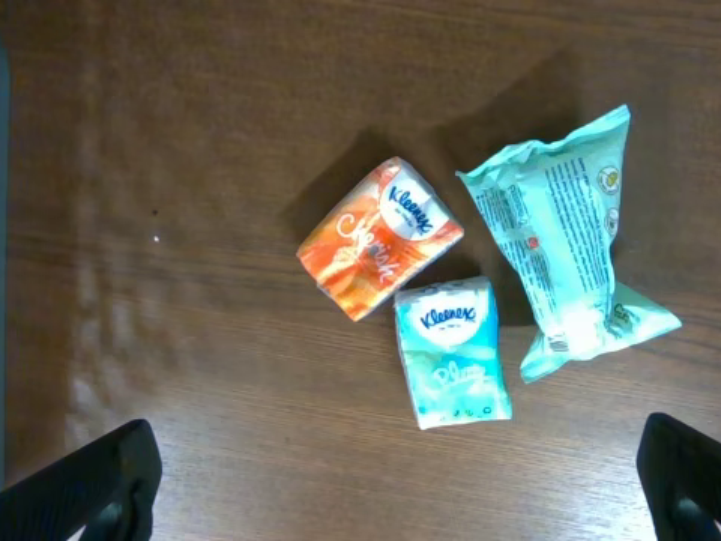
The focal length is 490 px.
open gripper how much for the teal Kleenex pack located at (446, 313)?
5.0 centimeters
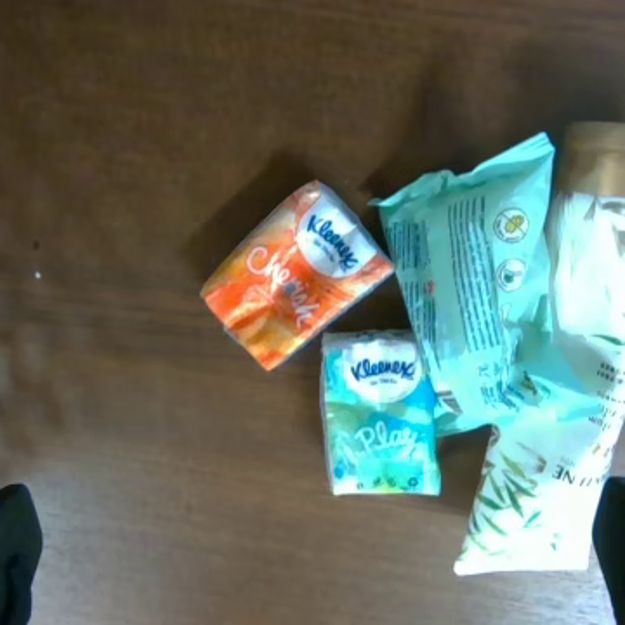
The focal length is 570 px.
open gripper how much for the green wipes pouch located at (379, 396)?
5.0 centimeters
